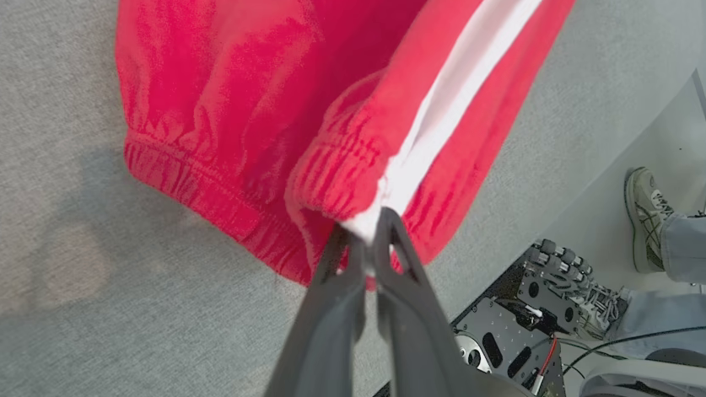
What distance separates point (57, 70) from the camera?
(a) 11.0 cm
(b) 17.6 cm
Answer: b
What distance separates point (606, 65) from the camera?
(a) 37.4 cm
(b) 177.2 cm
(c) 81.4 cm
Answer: a
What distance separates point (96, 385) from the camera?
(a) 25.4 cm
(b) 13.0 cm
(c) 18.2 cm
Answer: c
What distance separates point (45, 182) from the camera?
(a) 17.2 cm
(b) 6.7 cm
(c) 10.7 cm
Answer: a
